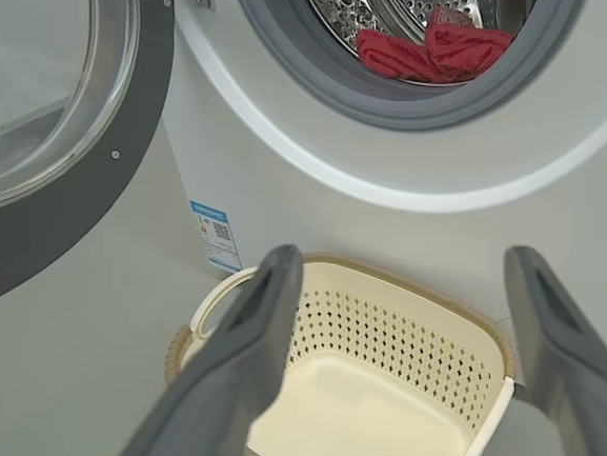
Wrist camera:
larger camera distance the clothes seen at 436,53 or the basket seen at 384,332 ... the basket
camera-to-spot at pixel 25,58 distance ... 424 mm
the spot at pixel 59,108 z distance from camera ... 445 mm
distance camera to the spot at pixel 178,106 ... 579 mm
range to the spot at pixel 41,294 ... 777 mm
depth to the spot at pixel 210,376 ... 72 mm
